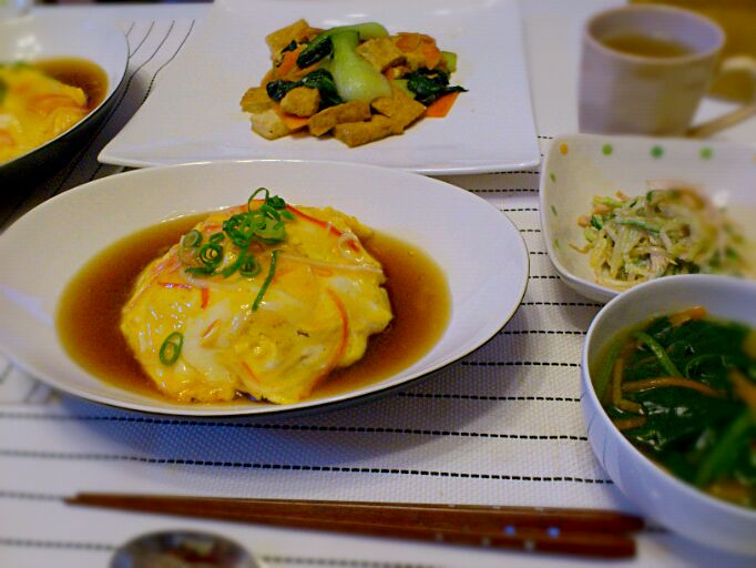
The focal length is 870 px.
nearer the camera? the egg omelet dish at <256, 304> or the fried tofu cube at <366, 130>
The egg omelet dish.

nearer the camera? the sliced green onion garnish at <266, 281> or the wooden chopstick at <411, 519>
The wooden chopstick.

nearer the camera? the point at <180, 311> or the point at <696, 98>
The point at <696, 98>.

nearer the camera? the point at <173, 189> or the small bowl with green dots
The small bowl with green dots.

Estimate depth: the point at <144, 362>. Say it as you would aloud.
Forty-one centimetres.

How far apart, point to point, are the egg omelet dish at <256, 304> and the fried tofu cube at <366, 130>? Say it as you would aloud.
Eighteen centimetres.

